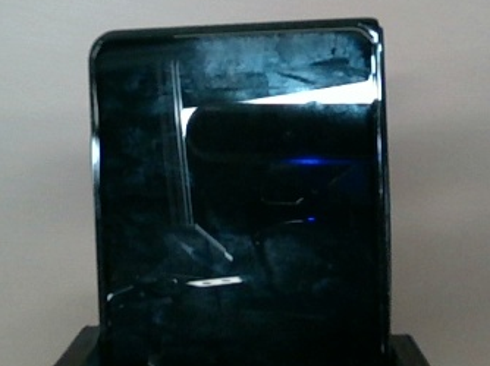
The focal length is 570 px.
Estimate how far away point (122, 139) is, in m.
0.133
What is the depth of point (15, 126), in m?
0.228
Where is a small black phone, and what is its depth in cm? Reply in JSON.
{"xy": [239, 144], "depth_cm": 13.3}
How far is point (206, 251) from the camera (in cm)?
13.5
